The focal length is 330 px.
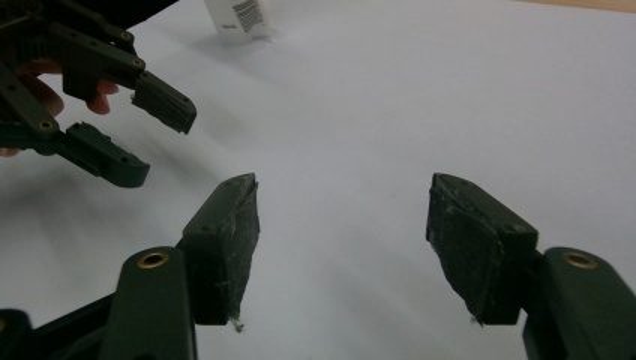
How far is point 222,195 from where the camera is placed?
0.081 m

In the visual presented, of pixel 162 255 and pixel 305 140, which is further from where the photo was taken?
pixel 305 140

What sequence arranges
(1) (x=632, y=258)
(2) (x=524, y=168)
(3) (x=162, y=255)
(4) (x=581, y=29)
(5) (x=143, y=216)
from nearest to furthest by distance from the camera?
(3) (x=162, y=255), (1) (x=632, y=258), (2) (x=524, y=168), (5) (x=143, y=216), (4) (x=581, y=29)

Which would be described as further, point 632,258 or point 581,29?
point 581,29

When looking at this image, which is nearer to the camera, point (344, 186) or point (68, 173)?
point (344, 186)

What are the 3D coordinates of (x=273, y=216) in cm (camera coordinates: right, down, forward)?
(-2.7, 2.3, 20.1)

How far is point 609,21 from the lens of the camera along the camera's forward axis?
0.853 feet

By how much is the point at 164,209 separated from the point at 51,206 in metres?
0.102

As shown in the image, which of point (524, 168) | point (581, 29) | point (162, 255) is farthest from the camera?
point (581, 29)

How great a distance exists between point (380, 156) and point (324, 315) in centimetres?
10.7

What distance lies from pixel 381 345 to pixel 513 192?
0.110 m

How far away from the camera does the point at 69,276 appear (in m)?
0.202

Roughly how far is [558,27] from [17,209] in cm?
46.1

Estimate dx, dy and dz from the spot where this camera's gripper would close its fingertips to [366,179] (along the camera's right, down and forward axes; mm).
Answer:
(22, -7, 93)

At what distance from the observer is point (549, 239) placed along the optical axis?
15.9 cm

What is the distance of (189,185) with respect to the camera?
234mm

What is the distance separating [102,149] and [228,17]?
231mm

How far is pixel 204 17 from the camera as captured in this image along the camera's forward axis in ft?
1.424

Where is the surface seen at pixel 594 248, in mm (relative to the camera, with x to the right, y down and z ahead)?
(131, 32, 152)

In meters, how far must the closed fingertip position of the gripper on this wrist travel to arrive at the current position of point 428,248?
0.080

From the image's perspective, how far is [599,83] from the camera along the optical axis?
8.65 inches

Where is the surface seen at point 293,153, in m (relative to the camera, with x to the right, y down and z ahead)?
(-0.017, -0.018, 0.233)

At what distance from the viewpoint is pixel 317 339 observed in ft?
0.496

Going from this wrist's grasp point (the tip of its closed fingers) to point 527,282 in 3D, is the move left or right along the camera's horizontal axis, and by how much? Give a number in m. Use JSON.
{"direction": "right", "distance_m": 0.036}

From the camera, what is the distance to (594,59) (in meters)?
0.236

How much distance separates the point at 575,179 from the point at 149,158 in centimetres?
29.0

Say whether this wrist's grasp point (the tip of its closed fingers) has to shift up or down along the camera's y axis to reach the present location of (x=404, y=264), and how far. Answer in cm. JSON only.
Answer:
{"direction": "down", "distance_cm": 3.7}
